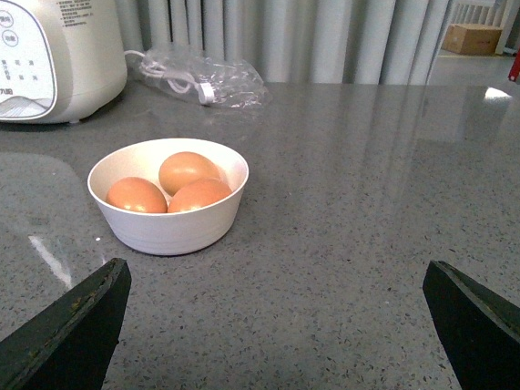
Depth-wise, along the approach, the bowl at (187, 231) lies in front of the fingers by 5 inches.
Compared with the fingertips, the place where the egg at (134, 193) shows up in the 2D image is higher.
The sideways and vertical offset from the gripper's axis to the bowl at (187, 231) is 2 inches to the left and 3 inches down.
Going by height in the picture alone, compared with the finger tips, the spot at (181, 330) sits lower.
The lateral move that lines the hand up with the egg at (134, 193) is 3 inches to the left.
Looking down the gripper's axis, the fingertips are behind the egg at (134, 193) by 6 inches.
